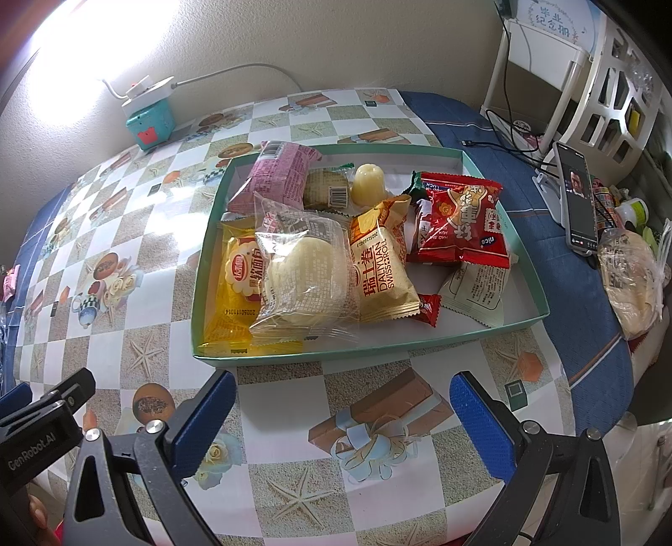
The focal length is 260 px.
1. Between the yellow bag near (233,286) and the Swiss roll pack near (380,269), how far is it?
Close to 10.0 cm.
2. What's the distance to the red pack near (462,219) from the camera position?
Approximately 16.7 cm.
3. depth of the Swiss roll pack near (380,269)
Roughly 16.8 cm from the viewpoint.
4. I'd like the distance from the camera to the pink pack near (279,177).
The camera is 18.6 cm from the pink pack near (279,177).
